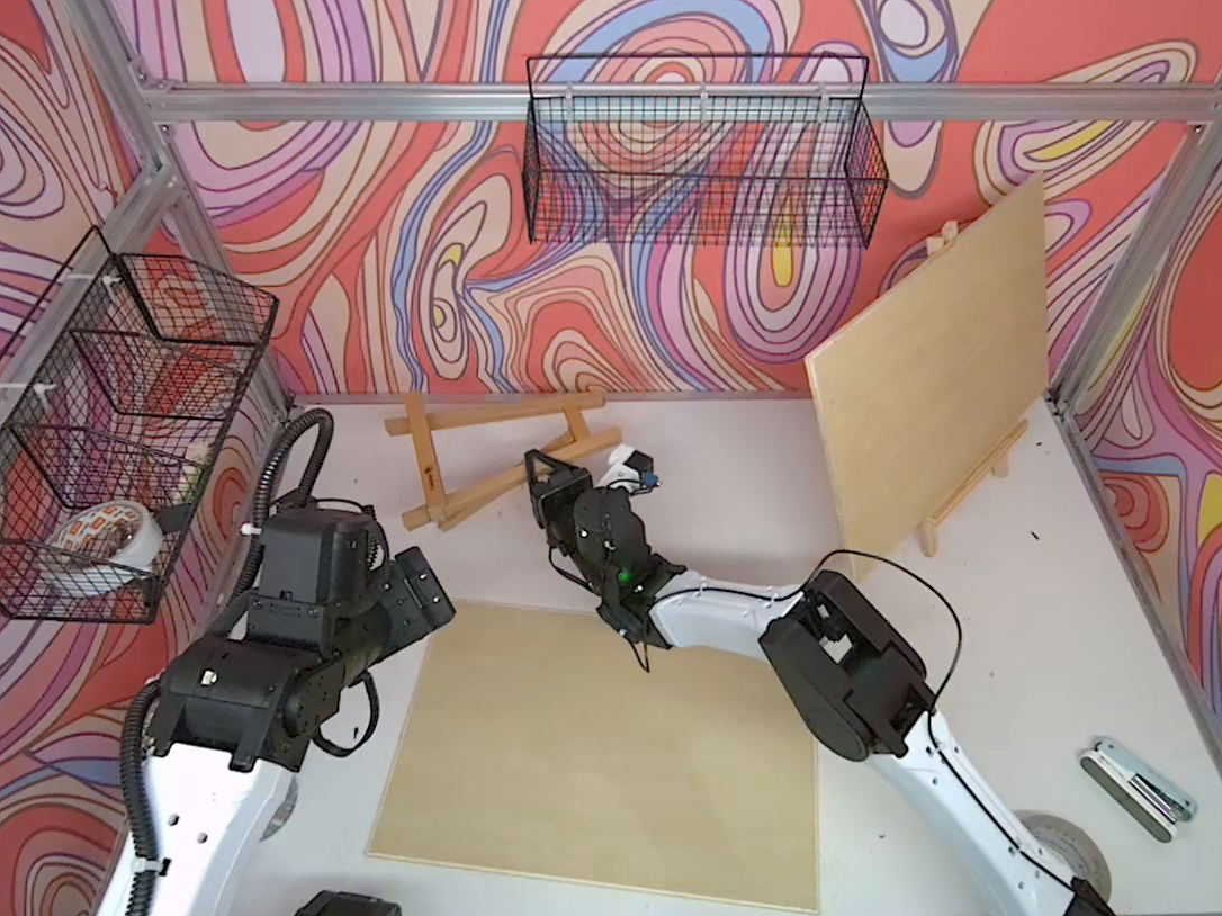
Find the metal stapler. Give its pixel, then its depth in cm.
(1139, 787), 84.1 cm
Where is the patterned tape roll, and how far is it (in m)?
(128, 532), 0.728 m
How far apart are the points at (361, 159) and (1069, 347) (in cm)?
100.6
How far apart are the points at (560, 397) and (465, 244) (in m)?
0.283
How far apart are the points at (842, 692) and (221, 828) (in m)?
0.428
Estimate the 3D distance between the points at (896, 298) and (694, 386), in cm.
46.5
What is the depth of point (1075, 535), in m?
1.076
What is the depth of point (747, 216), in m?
1.047
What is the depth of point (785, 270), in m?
1.111
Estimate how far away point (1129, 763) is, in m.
0.862
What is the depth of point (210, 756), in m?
0.438
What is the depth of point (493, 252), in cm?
108.9
